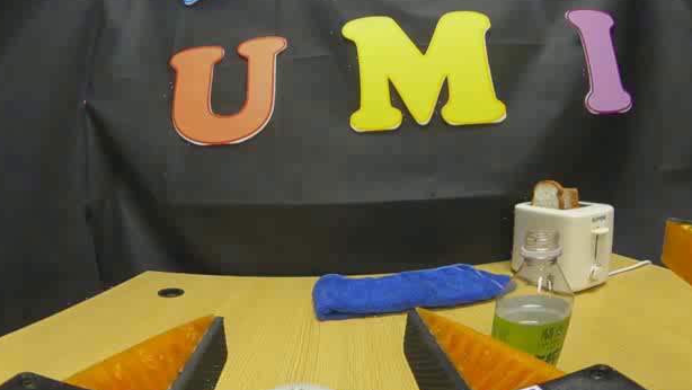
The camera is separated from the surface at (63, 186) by 69.8 centimeters.
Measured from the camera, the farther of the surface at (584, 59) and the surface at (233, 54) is the surface at (233, 54).
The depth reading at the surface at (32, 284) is 58.2 centimeters.
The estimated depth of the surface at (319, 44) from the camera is 75.4 centimeters.
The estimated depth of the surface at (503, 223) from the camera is 70.9 centimeters.
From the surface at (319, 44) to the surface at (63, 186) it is 75.0 centimeters.
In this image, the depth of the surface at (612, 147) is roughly 65.5 centimeters.
